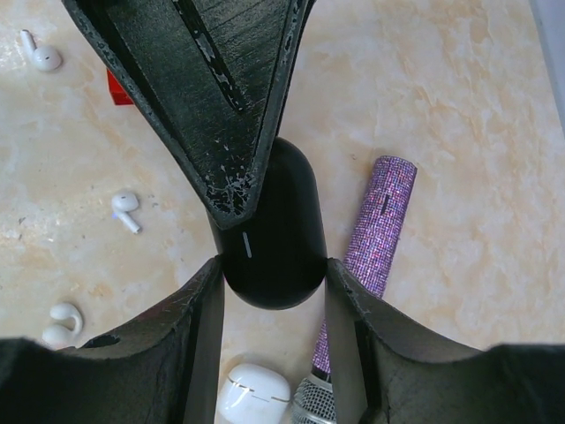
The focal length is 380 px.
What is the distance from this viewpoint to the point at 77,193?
27.4 centimetres

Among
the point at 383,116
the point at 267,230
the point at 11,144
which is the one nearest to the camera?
the point at 267,230

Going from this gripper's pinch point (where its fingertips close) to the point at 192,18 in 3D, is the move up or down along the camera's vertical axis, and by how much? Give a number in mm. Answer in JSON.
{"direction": "up", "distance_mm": 70}

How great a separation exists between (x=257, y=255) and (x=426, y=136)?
290 millimetres

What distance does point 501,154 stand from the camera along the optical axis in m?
0.394

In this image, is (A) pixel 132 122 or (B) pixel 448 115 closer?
(A) pixel 132 122

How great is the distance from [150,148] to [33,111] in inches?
3.20

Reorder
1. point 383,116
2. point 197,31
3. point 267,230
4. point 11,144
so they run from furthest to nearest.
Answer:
point 383,116 → point 11,144 → point 267,230 → point 197,31

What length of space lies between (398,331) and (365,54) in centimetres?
32.0

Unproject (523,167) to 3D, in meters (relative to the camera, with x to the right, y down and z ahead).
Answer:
(0.258, -0.048, 0.402)

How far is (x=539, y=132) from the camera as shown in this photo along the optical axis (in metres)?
0.411

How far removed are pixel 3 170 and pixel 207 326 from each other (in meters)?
0.245

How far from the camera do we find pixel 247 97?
0.104 metres

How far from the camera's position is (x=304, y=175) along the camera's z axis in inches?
5.30

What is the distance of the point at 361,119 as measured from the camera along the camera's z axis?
344 mm

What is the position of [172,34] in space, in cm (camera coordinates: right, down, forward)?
(-2.8, -4.5, 9.7)

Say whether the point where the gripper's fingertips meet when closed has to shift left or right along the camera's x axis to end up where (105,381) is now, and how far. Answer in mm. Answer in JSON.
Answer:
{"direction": "left", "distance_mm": 19}

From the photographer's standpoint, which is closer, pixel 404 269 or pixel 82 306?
pixel 82 306

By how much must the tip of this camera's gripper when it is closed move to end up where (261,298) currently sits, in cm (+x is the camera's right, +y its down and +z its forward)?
(-0.5, 0.9, -1.2)

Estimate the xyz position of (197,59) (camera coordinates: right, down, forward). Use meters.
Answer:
(-0.022, -0.040, 0.099)

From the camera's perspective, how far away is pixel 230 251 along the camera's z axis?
13.3cm

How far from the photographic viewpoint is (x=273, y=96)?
0.106m

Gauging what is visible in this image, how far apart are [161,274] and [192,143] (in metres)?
0.203

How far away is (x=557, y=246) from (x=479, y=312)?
0.128 metres

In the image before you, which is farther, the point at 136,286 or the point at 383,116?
the point at 383,116

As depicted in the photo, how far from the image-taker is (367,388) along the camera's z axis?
0.069 m

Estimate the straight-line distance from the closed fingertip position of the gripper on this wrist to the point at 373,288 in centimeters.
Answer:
17.2
